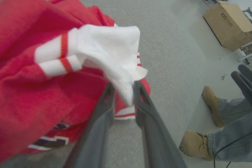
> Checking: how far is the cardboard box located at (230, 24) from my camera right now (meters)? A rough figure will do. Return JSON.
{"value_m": 1.73}
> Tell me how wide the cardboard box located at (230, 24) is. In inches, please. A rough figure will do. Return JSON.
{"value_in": 27}
